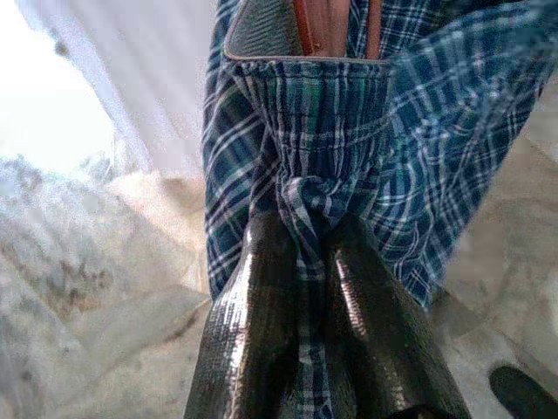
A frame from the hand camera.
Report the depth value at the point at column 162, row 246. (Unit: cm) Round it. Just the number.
88
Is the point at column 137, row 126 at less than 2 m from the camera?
yes
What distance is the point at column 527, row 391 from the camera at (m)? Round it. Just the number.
0.60
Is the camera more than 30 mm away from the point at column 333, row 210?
yes
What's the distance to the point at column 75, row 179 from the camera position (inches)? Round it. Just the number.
42
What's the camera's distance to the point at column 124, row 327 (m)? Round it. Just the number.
0.80
